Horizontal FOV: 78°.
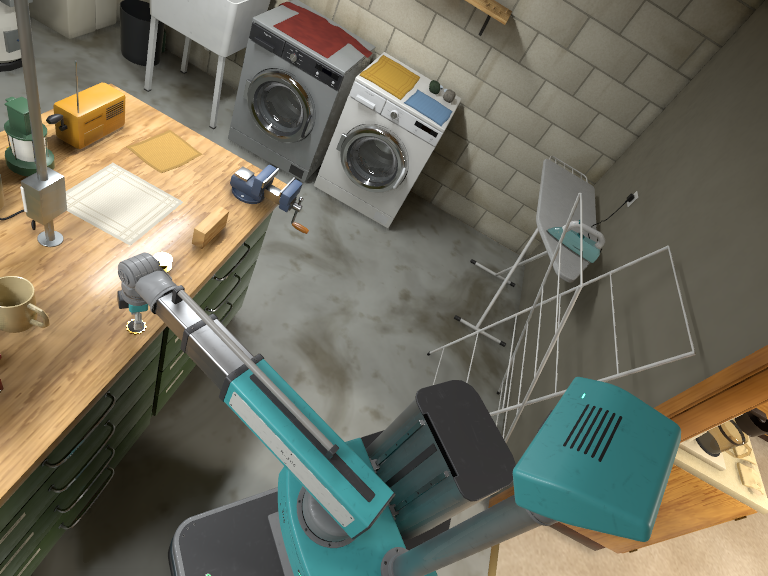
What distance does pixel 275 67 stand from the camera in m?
2.841

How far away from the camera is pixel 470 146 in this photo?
342.2 centimetres

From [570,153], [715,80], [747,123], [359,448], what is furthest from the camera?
[570,153]

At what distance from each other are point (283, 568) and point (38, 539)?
719mm

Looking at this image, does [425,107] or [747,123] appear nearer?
[747,123]

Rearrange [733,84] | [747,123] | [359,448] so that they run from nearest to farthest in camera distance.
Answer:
[359,448] < [747,123] < [733,84]

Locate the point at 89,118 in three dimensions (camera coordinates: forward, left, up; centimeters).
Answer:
(150.8, 93.0, 53.5)

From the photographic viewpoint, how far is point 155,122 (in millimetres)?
1780

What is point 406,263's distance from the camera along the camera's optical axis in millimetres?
3238

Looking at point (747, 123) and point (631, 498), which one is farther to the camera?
point (747, 123)

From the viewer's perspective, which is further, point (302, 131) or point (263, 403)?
point (302, 131)

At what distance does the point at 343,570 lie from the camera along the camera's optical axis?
98.3 centimetres

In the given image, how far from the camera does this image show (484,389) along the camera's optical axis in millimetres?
2815

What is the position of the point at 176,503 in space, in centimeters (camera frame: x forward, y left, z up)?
(182.0, 79.2, -82.2)

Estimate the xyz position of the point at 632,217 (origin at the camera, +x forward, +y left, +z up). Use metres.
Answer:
(2.562, -1.334, 0.379)

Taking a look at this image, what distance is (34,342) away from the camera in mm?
1132

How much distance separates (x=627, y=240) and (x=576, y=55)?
1223 mm

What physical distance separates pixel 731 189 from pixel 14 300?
8.024 ft

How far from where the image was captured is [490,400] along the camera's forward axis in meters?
2.780

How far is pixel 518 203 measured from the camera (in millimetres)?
3590

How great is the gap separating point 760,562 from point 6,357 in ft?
12.684

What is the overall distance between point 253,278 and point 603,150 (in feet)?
7.878

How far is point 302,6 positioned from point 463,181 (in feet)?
5.258
